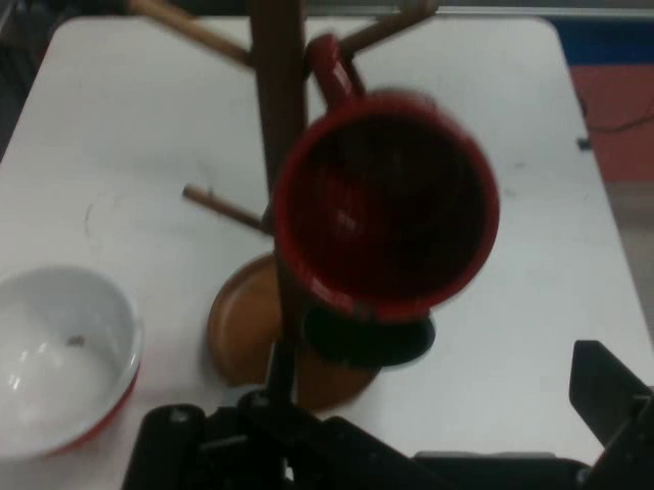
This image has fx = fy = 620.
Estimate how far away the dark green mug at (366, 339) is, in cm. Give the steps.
Actual span ≈ 8.5 cm
Edges: (304, 335), (431, 345)
Apparent span = √((431 − 304)² + (345 − 335)²) = 127 px
Depth = focal length × actual span ÷ apparent span = 620 × 8.5 ÷ 127 = 41.5 cm
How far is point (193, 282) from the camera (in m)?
0.555
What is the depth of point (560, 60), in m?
0.731
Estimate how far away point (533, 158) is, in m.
0.639
